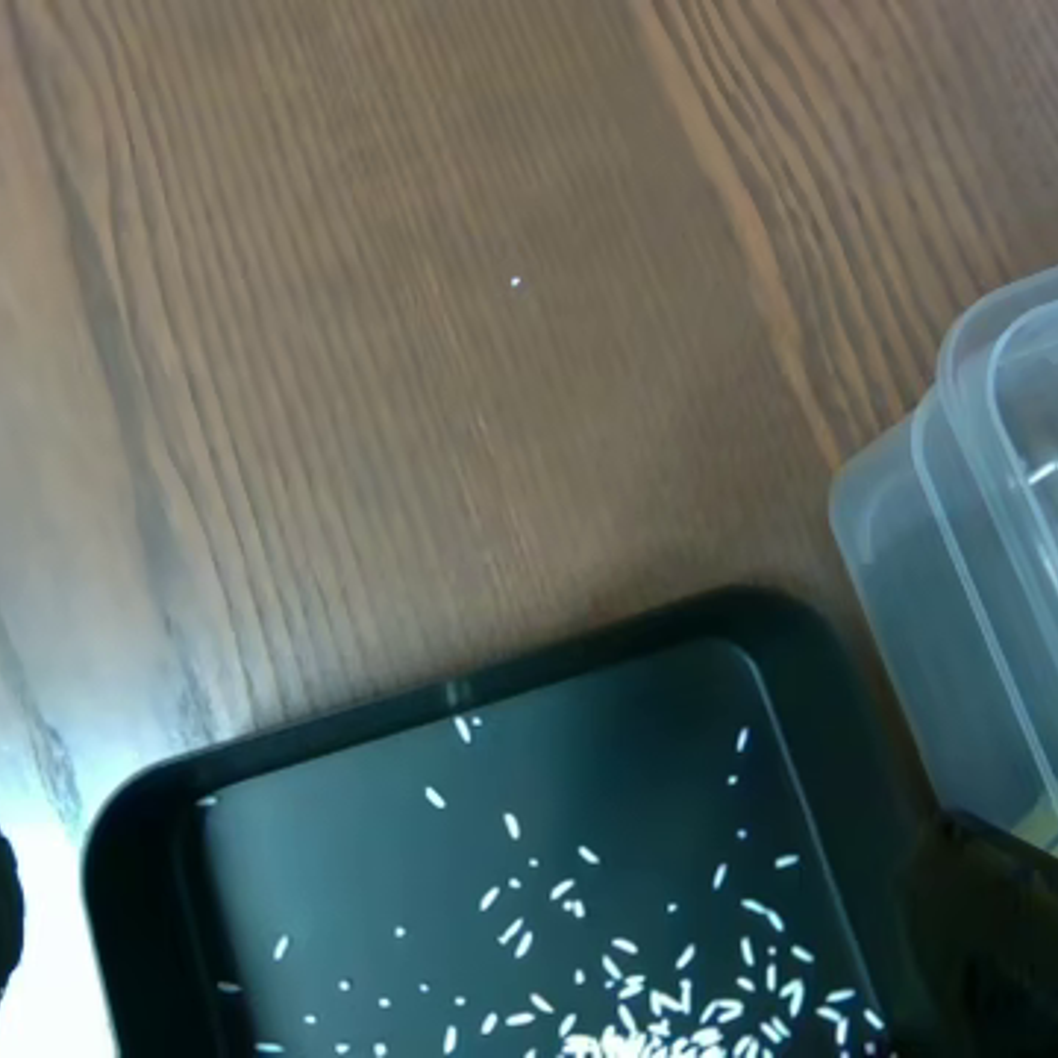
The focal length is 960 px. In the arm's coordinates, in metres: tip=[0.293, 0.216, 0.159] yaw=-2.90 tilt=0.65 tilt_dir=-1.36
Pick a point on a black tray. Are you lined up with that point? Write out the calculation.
Black tray: at (280, 839)
Where the gripper would land if it went straight down: (433, 777)
Error right in the picture ≈ -0.041 m
Error up in the picture ≈ -0.017 m
Picture right, in the arm's axes = (cos(yaw), sin(yaw)) = (cos(-2.90), sin(-2.90)) = (-0.971, -0.239)
Picture up, in the arm's axes = (-sin(yaw), cos(yaw)) = (0.239, -0.971)
Move = error right × picture right + error up × picture up = -0.041 × (-0.971, -0.239) + (-0.017) × (0.239, -0.971) = (0.036, 0.026) m
New position = tip + move = (0.293, 0.216) + (0.036, 0.026) = (0.329, 0.242) m
Distance to move = √(0.036² + 0.026²) = 0.044 m
Lined up (within 0.02 m)? 0.044 ≥ 0.02, so no
